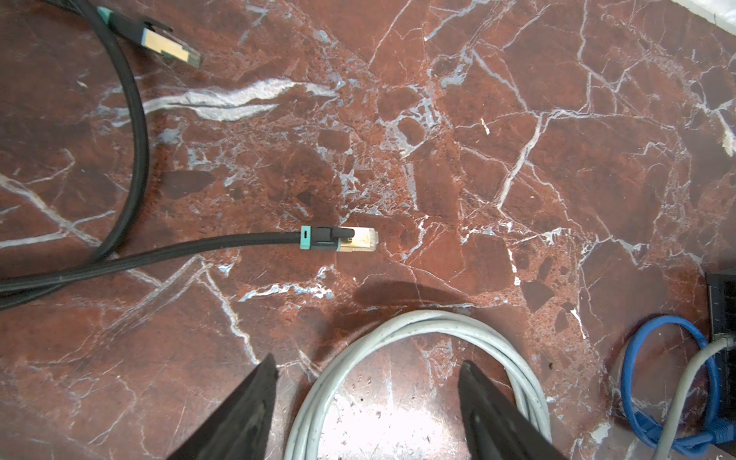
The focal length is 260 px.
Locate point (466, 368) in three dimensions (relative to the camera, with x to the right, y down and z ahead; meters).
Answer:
(0.034, 0.044, 0.088)

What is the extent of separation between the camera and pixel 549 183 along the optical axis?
206 millimetres

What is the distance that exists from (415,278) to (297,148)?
0.11m

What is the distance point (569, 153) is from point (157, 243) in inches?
11.74

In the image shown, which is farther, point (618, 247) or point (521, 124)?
point (618, 247)

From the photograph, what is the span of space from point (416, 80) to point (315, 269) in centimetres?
14.0

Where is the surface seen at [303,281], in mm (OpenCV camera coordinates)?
(-40, 31, 163)

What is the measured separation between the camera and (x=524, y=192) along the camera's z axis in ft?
0.66

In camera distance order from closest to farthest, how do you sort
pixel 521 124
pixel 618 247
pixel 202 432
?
pixel 202 432, pixel 521 124, pixel 618 247

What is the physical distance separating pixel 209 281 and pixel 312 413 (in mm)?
92

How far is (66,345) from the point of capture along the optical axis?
135 millimetres

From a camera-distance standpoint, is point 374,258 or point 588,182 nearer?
point 374,258

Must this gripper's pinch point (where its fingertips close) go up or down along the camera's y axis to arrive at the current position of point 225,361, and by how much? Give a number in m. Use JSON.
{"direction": "down", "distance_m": 0.022}

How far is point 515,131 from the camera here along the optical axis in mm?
199

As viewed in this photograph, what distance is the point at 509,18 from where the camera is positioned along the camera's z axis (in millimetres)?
198

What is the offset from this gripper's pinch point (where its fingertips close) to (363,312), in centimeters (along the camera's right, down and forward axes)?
(-0.1, 0.1, 7.8)

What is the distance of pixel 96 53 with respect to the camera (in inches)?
5.48

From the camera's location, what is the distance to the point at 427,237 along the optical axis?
0.18m

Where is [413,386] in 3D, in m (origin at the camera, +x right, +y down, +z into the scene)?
(0.033, 0.102, 0.180)

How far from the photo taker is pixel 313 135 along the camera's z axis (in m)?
0.17

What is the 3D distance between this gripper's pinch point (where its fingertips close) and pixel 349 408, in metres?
0.10

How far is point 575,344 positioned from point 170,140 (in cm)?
32.1

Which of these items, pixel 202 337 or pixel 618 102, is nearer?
pixel 202 337

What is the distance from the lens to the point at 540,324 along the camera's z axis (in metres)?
0.20

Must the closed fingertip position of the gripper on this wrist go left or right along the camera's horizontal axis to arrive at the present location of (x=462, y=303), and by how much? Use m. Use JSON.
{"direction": "right", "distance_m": 0.070}

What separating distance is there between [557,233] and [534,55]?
13.3cm

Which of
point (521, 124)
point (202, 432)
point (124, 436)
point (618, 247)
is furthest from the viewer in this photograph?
point (618, 247)
